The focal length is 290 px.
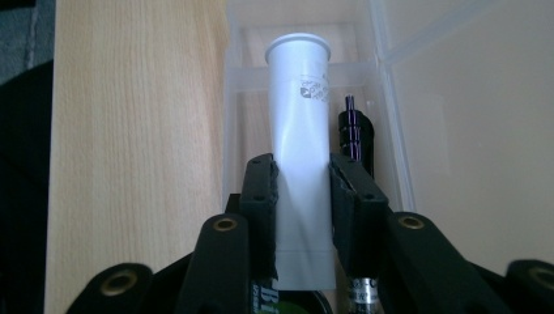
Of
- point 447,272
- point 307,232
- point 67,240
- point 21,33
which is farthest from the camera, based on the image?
point 21,33

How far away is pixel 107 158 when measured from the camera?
0.143 metres

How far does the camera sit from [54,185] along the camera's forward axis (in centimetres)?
14.0

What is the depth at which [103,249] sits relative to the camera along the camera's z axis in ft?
0.429

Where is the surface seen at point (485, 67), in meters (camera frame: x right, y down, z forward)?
(0.111, -0.048, 0.150)

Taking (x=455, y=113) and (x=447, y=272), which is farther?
(x=455, y=113)

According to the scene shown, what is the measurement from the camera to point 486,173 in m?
0.134

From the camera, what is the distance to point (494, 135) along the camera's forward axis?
0.456 feet

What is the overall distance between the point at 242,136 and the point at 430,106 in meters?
0.097

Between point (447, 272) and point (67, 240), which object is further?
point (67, 240)

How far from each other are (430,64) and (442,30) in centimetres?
2.4

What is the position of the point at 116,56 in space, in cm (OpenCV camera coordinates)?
(-9.1, -5.7, 16.1)

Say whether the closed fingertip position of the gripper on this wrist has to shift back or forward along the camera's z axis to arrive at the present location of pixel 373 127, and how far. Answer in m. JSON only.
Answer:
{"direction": "forward", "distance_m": 0.030}

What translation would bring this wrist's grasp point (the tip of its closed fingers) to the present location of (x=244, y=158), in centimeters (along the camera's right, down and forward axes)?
(-2.4, -0.5, 2.8)

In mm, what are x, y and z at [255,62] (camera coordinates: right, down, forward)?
(-12, -52, 156)

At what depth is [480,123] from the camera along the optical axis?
0.463 ft

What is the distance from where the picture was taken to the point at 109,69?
15.8 centimetres

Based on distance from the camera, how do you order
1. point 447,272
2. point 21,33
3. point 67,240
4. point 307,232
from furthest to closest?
1. point 21,33
2. point 67,240
3. point 307,232
4. point 447,272

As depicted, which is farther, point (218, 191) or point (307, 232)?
point (218, 191)

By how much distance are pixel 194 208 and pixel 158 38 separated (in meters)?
0.101

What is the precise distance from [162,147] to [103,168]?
31 millimetres

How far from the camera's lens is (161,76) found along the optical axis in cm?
15.6

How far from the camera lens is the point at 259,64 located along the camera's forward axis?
0.155 meters

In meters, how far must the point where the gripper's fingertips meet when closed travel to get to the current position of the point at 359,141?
0.040

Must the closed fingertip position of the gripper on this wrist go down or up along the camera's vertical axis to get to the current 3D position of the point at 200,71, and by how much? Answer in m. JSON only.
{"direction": "up", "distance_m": 0.054}

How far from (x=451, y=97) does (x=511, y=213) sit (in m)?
0.062

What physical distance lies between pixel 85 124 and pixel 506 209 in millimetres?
211
